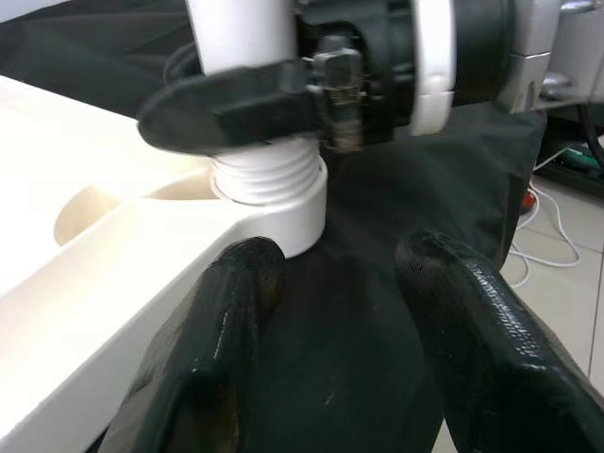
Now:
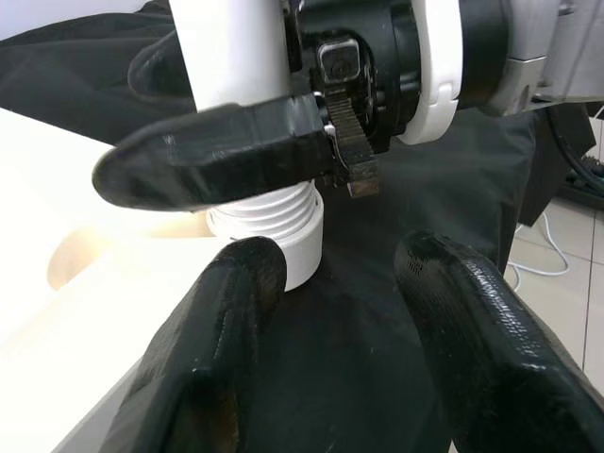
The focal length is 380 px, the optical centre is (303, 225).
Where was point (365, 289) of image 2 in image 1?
[370, 251]
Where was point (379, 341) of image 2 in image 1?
[383, 300]
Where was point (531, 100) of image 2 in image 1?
moved
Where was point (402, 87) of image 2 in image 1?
moved
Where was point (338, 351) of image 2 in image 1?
[341, 308]
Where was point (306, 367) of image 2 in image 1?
[309, 322]
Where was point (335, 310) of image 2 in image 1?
[339, 270]
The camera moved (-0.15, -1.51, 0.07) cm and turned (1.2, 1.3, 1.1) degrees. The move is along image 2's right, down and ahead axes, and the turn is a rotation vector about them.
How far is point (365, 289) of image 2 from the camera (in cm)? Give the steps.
Match in image 1: (370, 251)
Lens distortion: small
With the camera's turn undone = (370, 251) rotated by (-1.2, -1.3, -1.1) degrees = (362, 258)
Disparity in y = 258 - 289 = -31 px
Pixels from centre = 258 - 225 = 33 px
Depth = (focal length × move down - pixels from centre × move ahead) / disparity = (380 × (-1.51) - 33 × 0.07) / (-31) = (-573.8 - 2.31) / (-31) = -576.11 / (-31) = 18.6 cm
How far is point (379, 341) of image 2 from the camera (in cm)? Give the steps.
Match in image 1: (383, 300)
Lens distortion: small
With the camera's turn undone = (383, 300) rotated by (-1.2, -1.3, -1.1) degrees = (376, 306)
Disparity in y = 306 - 341 = -35 px
Pixels from centre = 306 - 225 = 81 px
Depth = (focal length × move down - pixels from centre × move ahead) / disparity = (380 × (-1.51) - 81 × 0.07) / (-35) = (-573.8 - 5.67) / (-35) = -579.47 / (-35) = 16.6 cm
